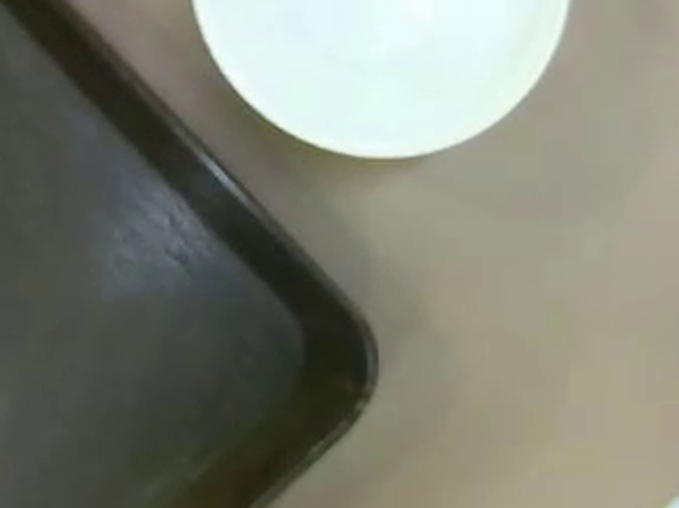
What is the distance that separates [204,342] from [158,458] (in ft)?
0.15

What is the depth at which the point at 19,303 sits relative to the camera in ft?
0.88

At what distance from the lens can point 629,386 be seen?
327 mm

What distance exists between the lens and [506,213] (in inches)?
12.09

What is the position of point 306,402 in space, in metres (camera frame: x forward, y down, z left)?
(0.295, 0.053, 0.012)

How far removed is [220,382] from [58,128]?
10.4 centimetres

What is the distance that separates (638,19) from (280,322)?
183 mm

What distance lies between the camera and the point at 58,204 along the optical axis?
26.9 cm

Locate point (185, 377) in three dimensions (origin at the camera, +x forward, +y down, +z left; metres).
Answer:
(0.287, 0.043, 0.053)

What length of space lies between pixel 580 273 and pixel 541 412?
5.6cm

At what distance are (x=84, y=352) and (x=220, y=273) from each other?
0.05 meters

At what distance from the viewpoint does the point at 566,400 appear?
32.2 cm

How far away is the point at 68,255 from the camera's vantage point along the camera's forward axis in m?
0.27

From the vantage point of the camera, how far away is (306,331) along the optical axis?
294mm

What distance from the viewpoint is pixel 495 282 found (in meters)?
0.31

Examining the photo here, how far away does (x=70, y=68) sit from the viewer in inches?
10.49

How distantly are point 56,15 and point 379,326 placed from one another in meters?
0.16

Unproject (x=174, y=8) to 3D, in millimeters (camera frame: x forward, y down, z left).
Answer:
(273, -83, 56)
